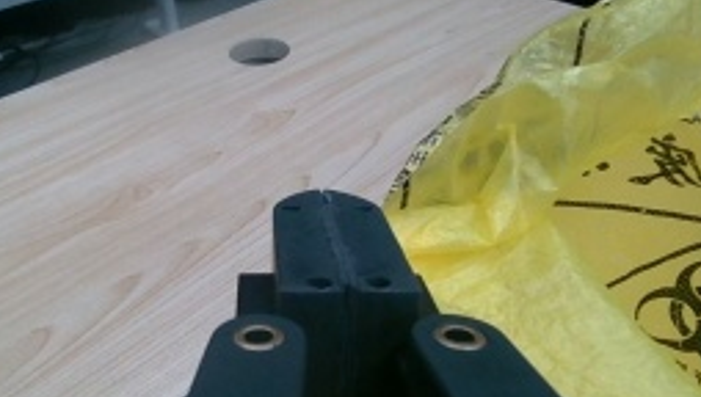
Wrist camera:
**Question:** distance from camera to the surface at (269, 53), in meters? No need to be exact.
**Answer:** About 0.48 m

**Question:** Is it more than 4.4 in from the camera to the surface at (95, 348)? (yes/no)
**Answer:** Yes

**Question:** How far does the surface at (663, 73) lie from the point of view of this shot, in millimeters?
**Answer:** About 148 mm

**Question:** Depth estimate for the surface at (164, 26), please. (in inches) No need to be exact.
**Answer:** About 75 in

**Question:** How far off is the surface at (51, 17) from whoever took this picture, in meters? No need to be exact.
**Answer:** About 1.91 m

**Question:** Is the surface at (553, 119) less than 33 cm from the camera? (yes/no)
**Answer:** Yes

